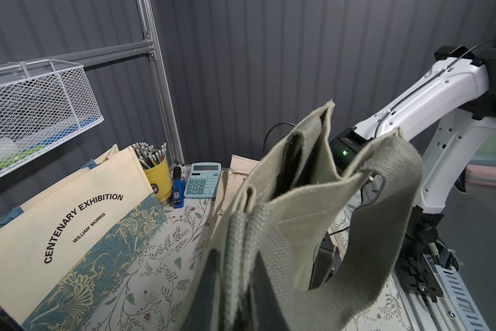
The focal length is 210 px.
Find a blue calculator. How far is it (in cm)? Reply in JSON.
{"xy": [204, 174], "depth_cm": 79.5}
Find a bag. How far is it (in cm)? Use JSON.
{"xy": [40, 266], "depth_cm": 40.3}
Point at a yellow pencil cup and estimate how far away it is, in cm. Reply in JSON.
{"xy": [158, 174], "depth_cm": 64.7}
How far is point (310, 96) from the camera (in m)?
0.715
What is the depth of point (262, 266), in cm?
8.0
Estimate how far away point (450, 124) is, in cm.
36.8
